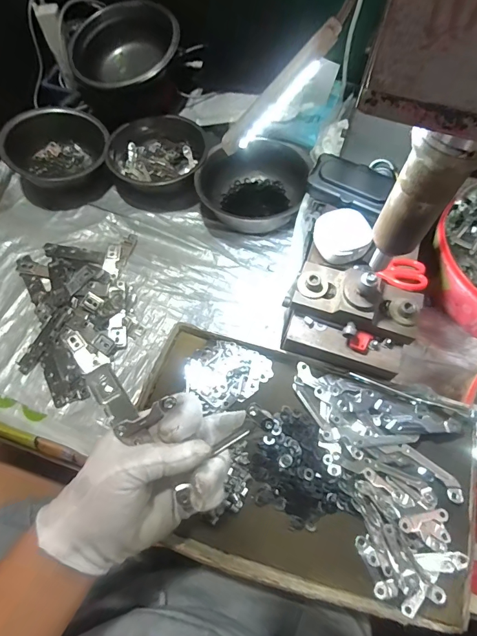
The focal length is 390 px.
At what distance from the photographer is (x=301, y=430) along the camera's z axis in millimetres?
368

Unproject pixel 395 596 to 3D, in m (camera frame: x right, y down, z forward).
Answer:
(0.125, 0.222, 0.308)

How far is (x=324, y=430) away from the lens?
0.37m

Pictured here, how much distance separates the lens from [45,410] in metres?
0.44

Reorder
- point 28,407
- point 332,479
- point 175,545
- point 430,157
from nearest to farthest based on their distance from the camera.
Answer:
point 430,157
point 175,545
point 332,479
point 28,407

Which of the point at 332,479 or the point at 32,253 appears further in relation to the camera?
the point at 32,253

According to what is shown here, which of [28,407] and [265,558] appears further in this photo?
[28,407]

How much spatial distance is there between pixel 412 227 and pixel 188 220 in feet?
1.24

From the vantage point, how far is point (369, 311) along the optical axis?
1.175 feet

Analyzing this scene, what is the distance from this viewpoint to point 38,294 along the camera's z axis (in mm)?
505

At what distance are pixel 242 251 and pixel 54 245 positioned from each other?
265 mm

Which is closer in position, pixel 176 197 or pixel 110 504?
pixel 110 504

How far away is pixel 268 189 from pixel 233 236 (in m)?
0.10

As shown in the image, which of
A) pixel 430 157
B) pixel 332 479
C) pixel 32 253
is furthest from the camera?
pixel 32 253

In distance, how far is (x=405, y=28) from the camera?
0.435 ft

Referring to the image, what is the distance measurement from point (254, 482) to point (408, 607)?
14.9 centimetres

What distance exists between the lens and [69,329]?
0.48 meters

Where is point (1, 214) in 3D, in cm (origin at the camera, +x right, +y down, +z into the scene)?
(-35.0, -15.3, 57.1)

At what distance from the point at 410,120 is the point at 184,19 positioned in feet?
2.82

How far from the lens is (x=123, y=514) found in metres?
0.25

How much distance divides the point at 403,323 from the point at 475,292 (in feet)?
0.54

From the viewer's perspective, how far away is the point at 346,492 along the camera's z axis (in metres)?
0.34

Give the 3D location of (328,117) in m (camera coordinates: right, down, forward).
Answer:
(0.127, -0.285, 0.551)
